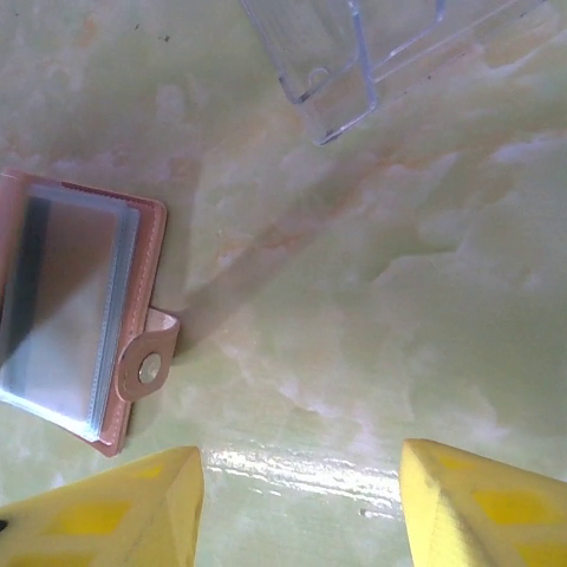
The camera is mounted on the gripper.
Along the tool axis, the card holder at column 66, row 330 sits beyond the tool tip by 10.3 centimeters.
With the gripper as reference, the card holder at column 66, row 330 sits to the left.
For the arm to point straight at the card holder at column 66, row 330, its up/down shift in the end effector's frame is 2.9 centimeters down.
